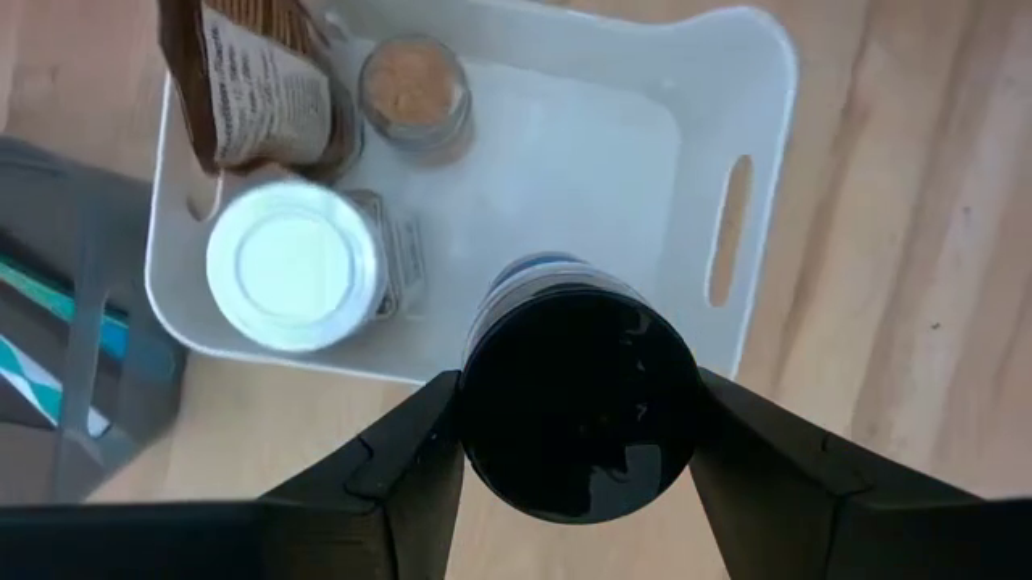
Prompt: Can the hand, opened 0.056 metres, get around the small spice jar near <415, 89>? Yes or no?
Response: yes

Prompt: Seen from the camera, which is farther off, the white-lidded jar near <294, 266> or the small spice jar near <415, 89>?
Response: small spice jar

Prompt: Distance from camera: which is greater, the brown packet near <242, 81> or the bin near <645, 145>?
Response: bin

